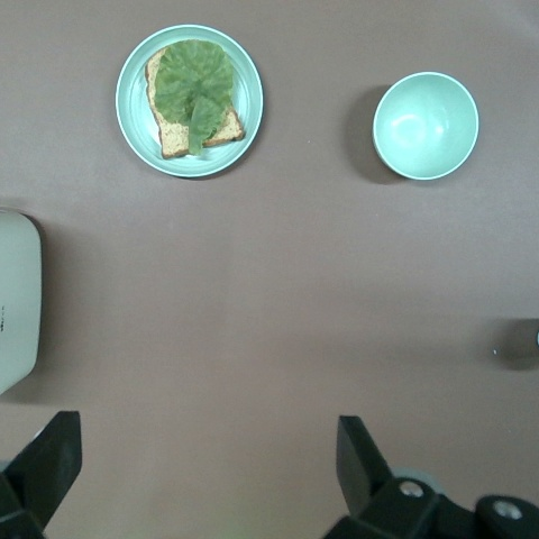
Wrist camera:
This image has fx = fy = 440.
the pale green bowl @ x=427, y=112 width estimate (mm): 132
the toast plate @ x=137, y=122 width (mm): 198
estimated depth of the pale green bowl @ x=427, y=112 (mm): 588
